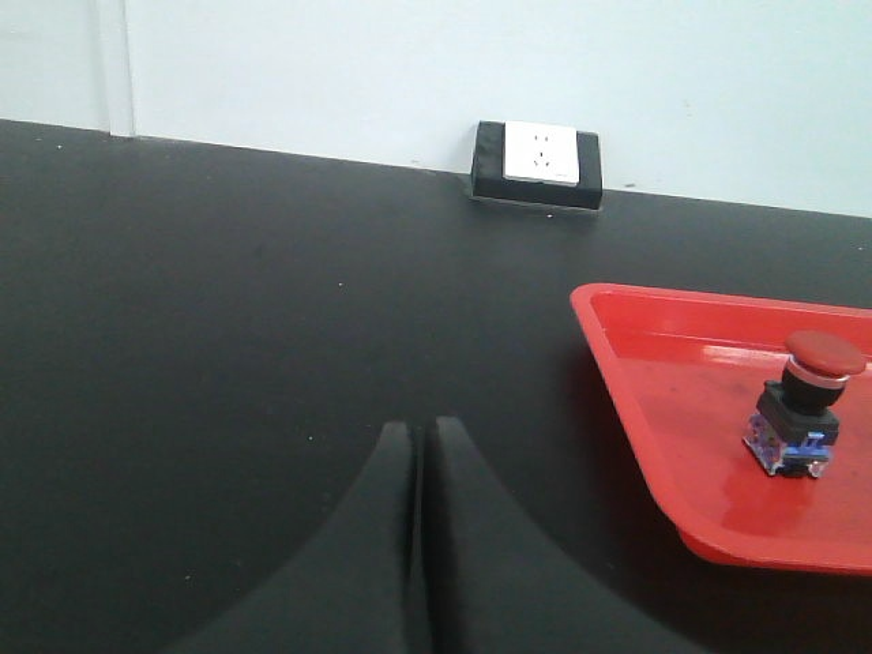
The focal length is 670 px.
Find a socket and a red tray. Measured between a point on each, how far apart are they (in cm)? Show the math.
Socket: pixel (540, 153), depth ≈ 78.0 cm
Red tray: pixel (686, 360), depth ≈ 48.1 cm
Difference in the image plane ≈ 21.7 cm
Depth difference = 78.0 − 48.1 = 29.9 cm
Distance = √(difference in the image plane² + depth difference²) = √(21.7² + 29.9²) = 36.9 cm
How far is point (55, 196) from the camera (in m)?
0.633
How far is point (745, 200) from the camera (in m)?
0.860
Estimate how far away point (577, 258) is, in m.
0.641
